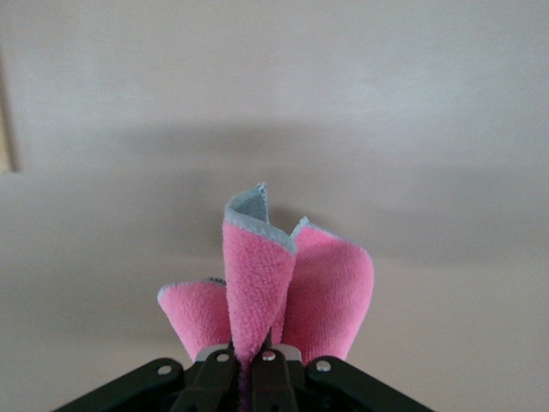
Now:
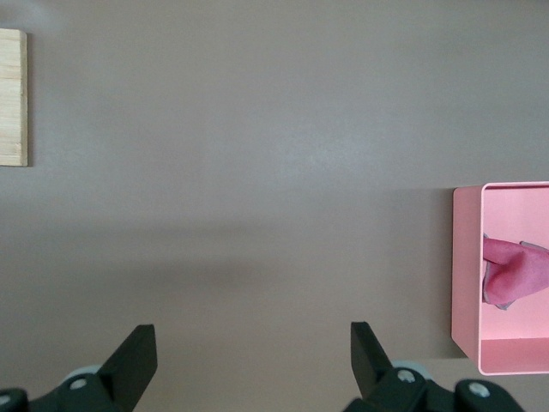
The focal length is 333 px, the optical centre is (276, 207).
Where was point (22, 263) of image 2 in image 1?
[19, 303]
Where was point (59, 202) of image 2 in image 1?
[54, 225]
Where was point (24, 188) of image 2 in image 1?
[4, 202]
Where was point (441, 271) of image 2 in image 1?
out of view
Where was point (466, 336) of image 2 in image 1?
out of view
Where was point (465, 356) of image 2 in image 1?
out of view
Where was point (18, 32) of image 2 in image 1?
out of view
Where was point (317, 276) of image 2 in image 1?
[444, 353]
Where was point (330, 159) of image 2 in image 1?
[496, 168]
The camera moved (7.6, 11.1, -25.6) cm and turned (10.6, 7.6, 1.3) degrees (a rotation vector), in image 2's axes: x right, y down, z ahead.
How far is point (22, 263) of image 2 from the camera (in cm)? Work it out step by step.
Match in image 1: (19, 303)
Lens distortion: small
Without the rotation = (19, 303) rotated by (-10.6, -7.6, -1.3) degrees = (-84, 401)
Shift in y = 401 - 263 = 138 px
Pixels from centre = 401 - 207 = 194 px
Depth = (focal length * move down - pixels from centre * move ahead) / shift = (333 * 11.1 - 194 * (-25.6)) / 138 = (3696.3 - (-4966.4)) / 138 = 8662.7 / 138 = 62.8 cm
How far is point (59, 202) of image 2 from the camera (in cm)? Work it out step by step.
Match in image 1: (54, 225)
Lens distortion: small
Without the rotation = (54, 225) rotated by (-10.6, -7.6, -1.3) degrees = (-24, 300)
Shift in y = 300 - 202 = 98 px
Pixels from centre = 300 - 207 = 93 px
Depth = (focal length * move down - pixels from centre * move ahead) / shift = (333 * 11.1 - 93 * (-25.6)) / 98 = (3696.3 - (-2380.8)) / 98 = 6077.1 / 98 = 62.0 cm
